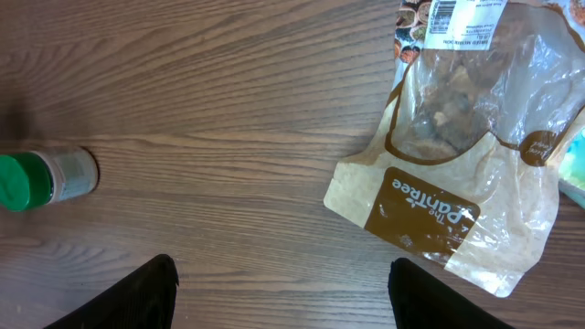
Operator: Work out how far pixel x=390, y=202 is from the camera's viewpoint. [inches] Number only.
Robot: 9.4
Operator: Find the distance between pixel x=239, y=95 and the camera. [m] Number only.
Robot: 0.314
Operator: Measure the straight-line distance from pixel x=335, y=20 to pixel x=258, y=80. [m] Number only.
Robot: 0.093
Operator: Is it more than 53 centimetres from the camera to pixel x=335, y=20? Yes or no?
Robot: No.
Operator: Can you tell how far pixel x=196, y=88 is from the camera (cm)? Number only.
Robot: 32.9
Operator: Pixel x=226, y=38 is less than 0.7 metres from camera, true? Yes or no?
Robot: Yes.
